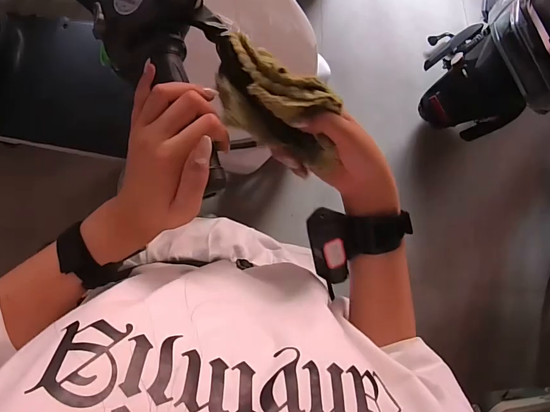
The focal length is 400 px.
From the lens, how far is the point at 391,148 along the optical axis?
1.54 m

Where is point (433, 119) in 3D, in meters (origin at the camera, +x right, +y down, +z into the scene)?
(0.542, -0.279, 1.231)

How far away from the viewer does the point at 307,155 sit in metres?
0.35

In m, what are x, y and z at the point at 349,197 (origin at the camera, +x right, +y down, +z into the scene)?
(0.070, -0.008, 0.368)

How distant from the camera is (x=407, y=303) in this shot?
0.38 m

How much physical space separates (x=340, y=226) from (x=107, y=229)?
21.0 centimetres

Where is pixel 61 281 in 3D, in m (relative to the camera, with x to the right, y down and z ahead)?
(-0.171, 0.063, 0.286)

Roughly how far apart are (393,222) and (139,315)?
0.25m

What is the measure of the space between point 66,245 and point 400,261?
312mm

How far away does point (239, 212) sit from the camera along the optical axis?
138.9cm

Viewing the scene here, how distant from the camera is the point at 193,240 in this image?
43.6 centimetres

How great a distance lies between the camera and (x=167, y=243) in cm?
43.3

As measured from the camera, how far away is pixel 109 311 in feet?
0.69

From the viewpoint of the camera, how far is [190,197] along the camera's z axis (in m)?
0.27

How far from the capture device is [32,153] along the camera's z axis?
3.633 ft
